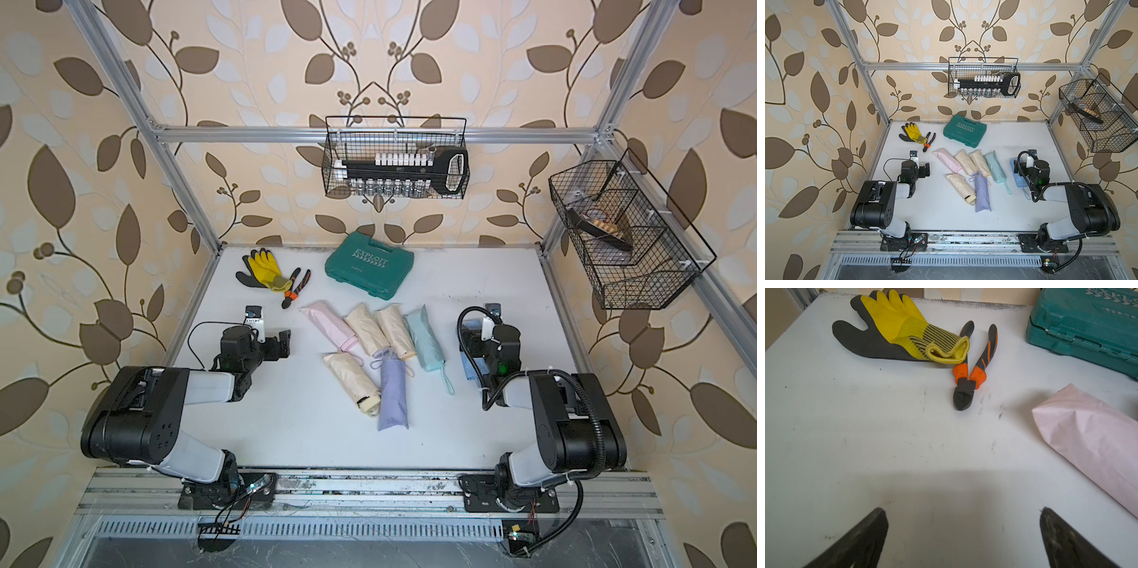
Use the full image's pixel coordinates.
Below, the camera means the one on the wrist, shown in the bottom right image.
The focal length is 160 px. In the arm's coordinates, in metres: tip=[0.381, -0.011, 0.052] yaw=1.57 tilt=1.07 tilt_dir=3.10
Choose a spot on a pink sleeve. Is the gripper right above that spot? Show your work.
Pink sleeve: pixel (1115, 457)
Where the gripper would land: (960, 522)
Gap right in the image ~ 0.121 m
Gap up in the image ~ 0.039 m
Image right, in the arm's axes = (cos(yaw), sin(yaw)) = (cos(1.57), sin(1.57)) = (0.001, 1.000)
Image up, in the arm's axes = (-sin(yaw), cos(yaw)) = (-1.000, 0.001)
Move = gap right * image right + gap up * image up = 0.121 * (0.001, 1.000) + 0.039 * (-1.000, 0.001) = (-0.039, 0.121) m
New position = tip + move = (0.381, -0.011) + (-0.039, 0.121) = (0.342, 0.110) m
Distance to move = sqrt((-0.039)**2 + 0.121**2) = 0.127 m
Lined up (within 0.02 m)? 0.127 >= 0.02, so no
